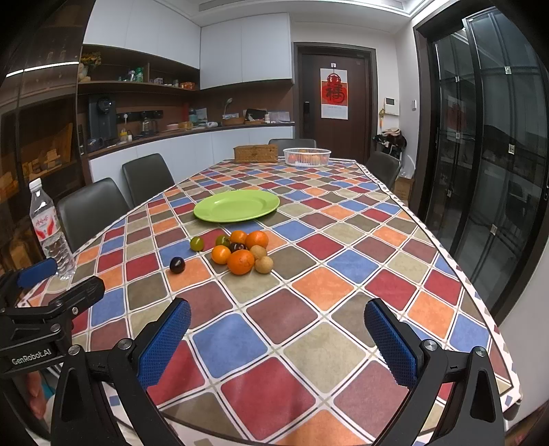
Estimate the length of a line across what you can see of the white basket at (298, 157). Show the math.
True size ≈ 23.1 cm
Edge pixels: (284, 157), (329, 157)
Size in the image = 329 - 284 = 45 px
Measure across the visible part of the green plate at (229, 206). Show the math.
True size ≈ 21.7 cm
Edge pixels: (194, 210), (279, 201)
Size in the image = √((279 - 194)² + (210 - 201)²) = 85 px
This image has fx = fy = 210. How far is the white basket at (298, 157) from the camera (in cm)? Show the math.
Distance from the camera = focal length × true size / size in the image = 210 × 23.1 / 45 = 107.8 cm
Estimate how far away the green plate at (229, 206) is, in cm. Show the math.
Distance from the camera = focal length × true size / size in the image = 210 × 21.7 / 85 = 53.6 cm
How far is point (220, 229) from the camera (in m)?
0.448
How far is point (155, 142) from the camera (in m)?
1.229
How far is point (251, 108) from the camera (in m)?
2.113
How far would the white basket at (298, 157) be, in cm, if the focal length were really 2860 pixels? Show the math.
Distance from the camera = focal length × true size / size in the image = 2860 × 23.1 / 45 = 1468.1 cm
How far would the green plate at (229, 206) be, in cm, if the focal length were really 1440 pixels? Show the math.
Distance from the camera = focal length × true size / size in the image = 1440 × 21.7 / 85 = 367.6 cm
